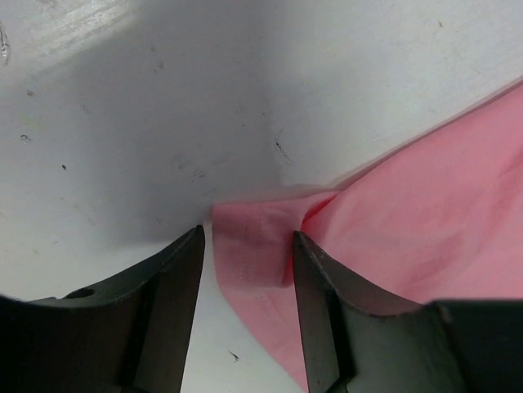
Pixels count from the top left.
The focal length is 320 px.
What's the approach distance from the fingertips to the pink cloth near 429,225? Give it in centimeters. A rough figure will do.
3
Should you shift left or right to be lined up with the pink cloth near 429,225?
right
